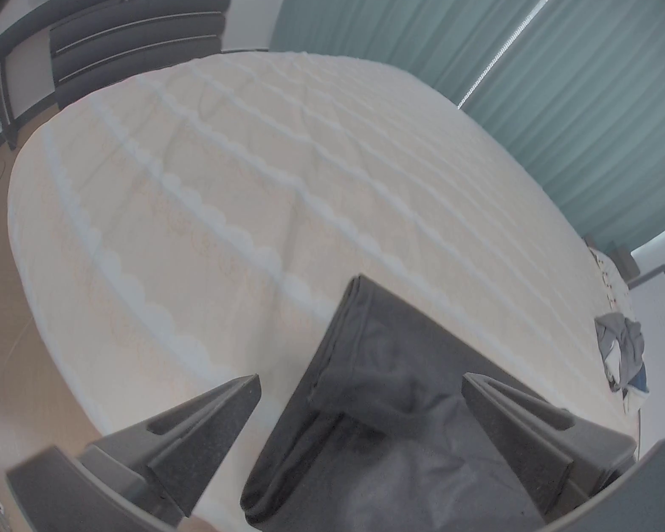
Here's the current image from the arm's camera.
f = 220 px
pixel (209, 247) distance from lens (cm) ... 15
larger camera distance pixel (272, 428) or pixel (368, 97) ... pixel (368, 97)
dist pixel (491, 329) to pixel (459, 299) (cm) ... 6
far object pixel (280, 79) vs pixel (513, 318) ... pixel (280, 79)
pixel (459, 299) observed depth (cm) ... 20
